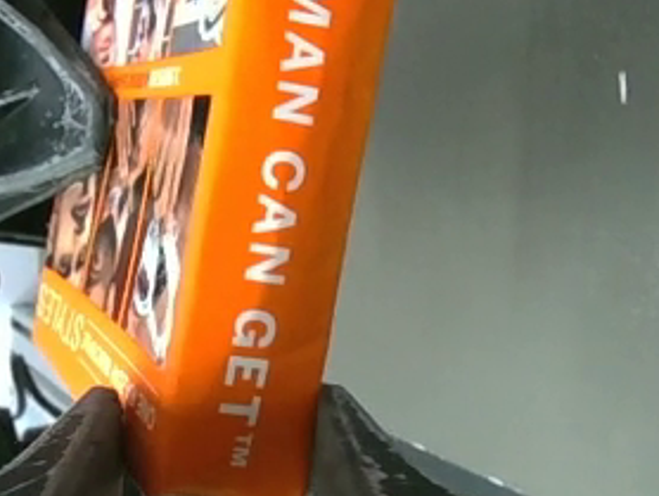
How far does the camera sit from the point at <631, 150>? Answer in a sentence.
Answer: I'd say 24 centimetres.
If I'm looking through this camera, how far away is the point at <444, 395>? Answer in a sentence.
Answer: It's 31 centimetres away.
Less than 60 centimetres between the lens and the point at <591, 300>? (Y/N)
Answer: Y
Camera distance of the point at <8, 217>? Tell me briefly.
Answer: Approximately 22 centimetres.
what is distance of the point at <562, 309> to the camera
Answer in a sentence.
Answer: It's 27 centimetres away.
